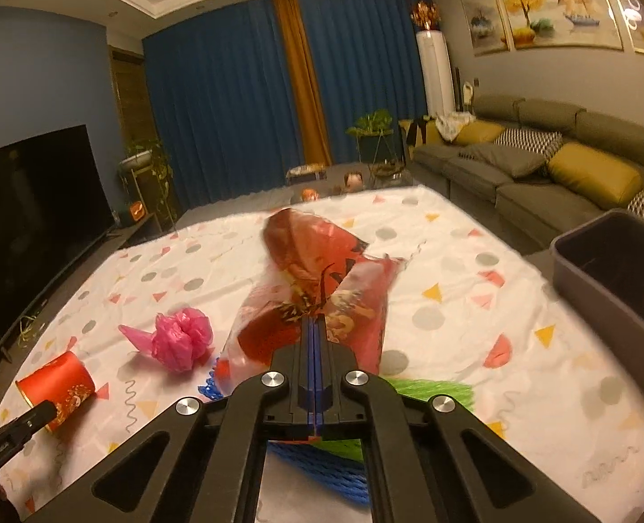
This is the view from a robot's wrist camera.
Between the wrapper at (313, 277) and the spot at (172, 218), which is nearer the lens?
the wrapper at (313, 277)
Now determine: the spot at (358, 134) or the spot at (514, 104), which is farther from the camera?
the spot at (514, 104)
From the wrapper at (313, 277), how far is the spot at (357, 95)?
approx. 3.26 m
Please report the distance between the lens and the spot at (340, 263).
approx. 0.14 m
